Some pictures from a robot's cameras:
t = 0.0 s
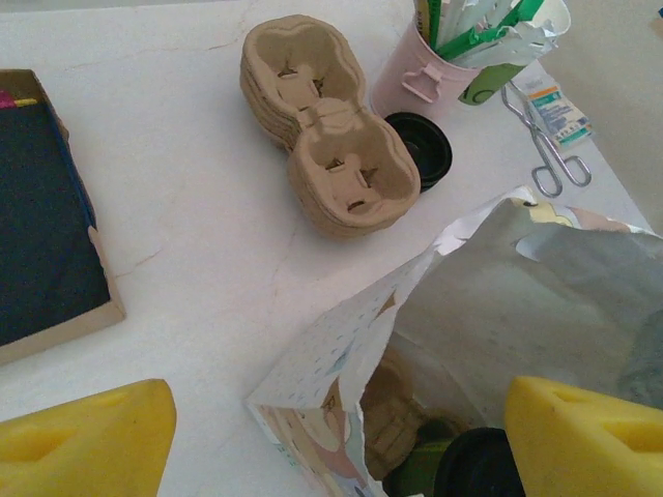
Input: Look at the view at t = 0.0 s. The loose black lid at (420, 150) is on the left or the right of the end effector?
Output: right
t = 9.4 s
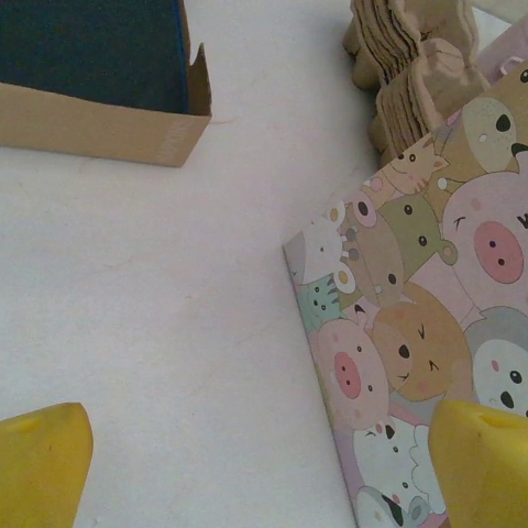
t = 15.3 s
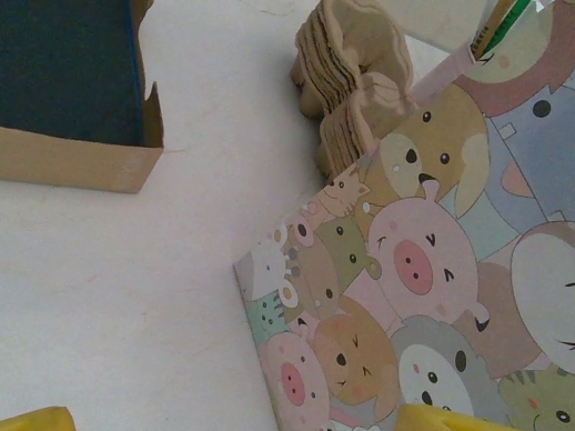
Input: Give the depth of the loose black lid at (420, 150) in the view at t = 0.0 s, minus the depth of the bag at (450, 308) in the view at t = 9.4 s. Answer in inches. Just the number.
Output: 10.3
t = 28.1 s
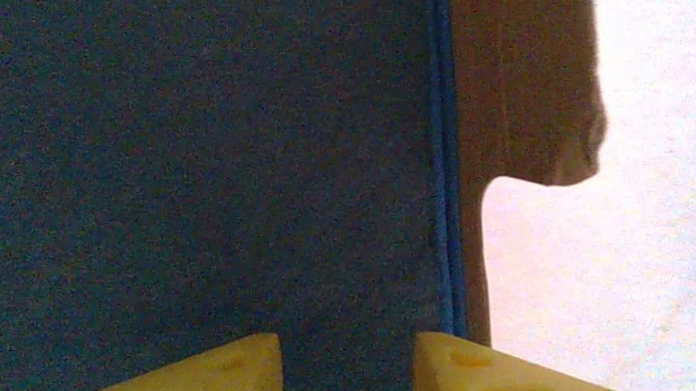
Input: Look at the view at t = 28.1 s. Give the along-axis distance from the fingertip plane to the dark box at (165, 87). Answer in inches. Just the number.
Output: 1.0
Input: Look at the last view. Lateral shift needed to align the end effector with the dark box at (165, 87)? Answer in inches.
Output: left 1.4
